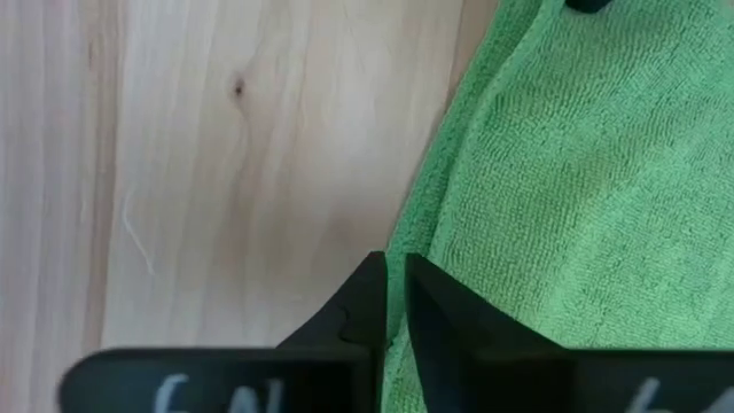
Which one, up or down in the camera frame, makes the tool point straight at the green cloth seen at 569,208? up
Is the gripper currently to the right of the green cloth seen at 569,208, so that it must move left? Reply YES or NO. NO.
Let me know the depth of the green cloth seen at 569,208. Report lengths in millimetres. 123
